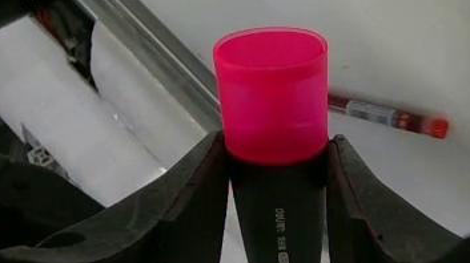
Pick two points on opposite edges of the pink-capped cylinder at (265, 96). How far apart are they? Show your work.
Actual size ≈ 2.6 cm
Edge pixels: (220, 97), (327, 96)
Size in pixels = √((327 - 220)² + (97 - 96)²) = 107 px
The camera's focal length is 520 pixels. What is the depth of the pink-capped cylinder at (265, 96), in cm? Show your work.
Distance = focal length × actual size / size in pixels = 520 × 2.6 / 107 = 12.6 cm
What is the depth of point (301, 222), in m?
0.083
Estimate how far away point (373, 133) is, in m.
0.308
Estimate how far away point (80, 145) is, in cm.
73.9
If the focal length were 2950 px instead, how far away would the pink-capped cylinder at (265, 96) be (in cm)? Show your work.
Distance = focal length × actual size / size in pixels = 2950 × 2.6 / 107 = 71.7 cm
